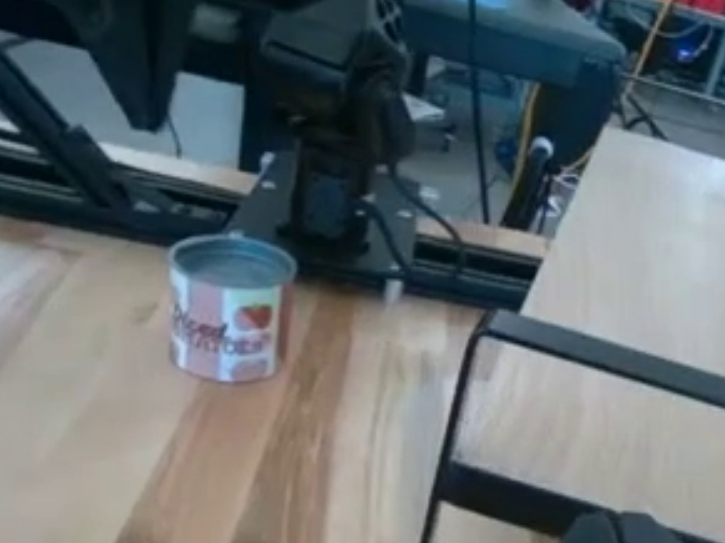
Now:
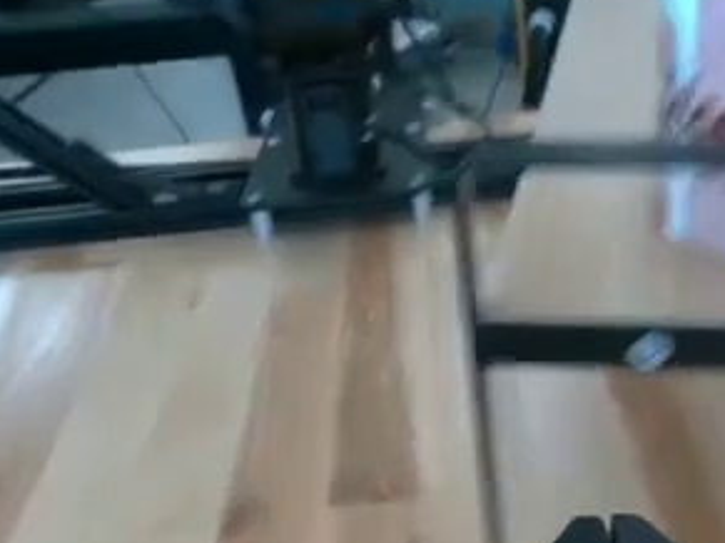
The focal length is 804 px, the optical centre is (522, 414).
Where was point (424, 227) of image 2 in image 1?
[390, 311]
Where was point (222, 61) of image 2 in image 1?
[238, 90]
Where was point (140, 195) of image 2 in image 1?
[123, 197]
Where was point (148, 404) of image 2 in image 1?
[68, 408]
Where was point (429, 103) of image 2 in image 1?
[423, 194]
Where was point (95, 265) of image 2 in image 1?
[55, 249]
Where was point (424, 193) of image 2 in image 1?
[399, 280]
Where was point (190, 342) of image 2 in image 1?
[130, 356]
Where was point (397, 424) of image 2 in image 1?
[315, 499]
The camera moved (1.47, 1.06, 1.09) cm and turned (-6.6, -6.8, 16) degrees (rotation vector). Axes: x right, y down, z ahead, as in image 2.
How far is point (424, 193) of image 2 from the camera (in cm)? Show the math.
Same point in image 1: (399, 280)
Lens distortion: small
With the camera's turn undone = (399, 280) rotated by (6.6, 6.8, -16) degrees = (447, 213)
Parallax in x = 447 - 424 = 23 px
Pixels from centre = 447 - 522 = -75 px
Depth = (focal length · move right - pixels from centre · move ahead) / parallax = (804 · 1.47 - (-75) · 1.09) / 23 = (1181.88 - (-81.75)) / 23 = 1263.63 / 23 = 54.9 cm
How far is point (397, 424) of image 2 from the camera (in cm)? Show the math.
Same point in image 1: (315, 499)
Lens distortion: small
With the camera's turn undone = (315, 499) rotated by (6.6, 6.8, -16) degrees = (432, 445)
Parallax in x = 432 - 397 = 35 px
Pixels from centre = 432 - 522 = -90 px
Depth = (focal length · move right - pixels from centre · move ahead) / parallax = (804 · 1.47 - (-90) · 1.09) / 35 = (1181.88 - (-98.1)) / 35 = 1279.98 / 35 = 36.6 cm
